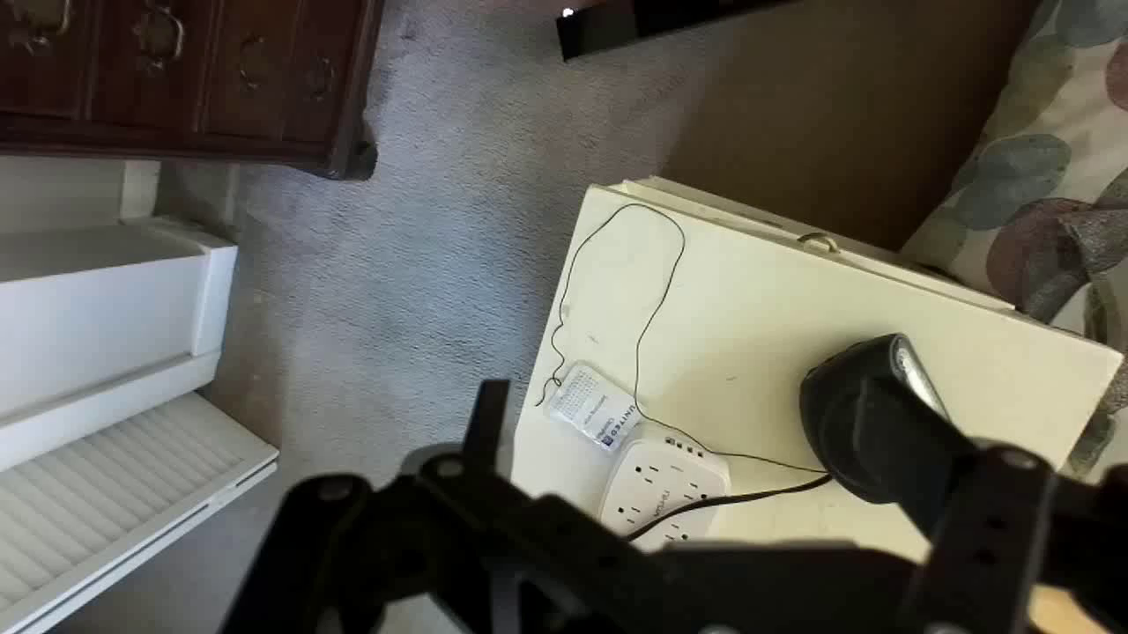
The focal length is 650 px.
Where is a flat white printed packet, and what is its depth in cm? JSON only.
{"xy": [595, 408], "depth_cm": 61.3}
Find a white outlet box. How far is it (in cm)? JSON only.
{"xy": [661, 485], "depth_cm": 57.9}
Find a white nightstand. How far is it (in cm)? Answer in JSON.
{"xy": [749, 300], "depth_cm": 56.5}
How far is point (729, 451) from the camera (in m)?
0.601
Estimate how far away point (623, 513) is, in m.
0.594
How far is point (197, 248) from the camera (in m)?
1.369
